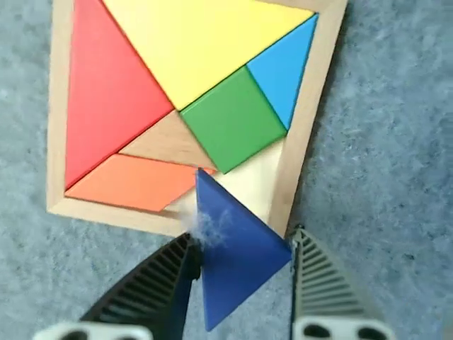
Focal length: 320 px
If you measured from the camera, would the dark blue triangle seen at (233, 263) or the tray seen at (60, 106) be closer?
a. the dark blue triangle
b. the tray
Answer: a. the dark blue triangle
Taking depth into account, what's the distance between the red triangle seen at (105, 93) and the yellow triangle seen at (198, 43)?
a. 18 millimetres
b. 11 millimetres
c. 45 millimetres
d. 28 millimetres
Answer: c. 45 millimetres
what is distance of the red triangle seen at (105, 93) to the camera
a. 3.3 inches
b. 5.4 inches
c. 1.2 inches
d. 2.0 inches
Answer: b. 5.4 inches
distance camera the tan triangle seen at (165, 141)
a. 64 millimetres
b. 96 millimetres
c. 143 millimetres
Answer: c. 143 millimetres
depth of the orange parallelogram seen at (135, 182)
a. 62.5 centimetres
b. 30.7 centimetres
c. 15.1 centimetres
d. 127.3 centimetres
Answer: c. 15.1 centimetres
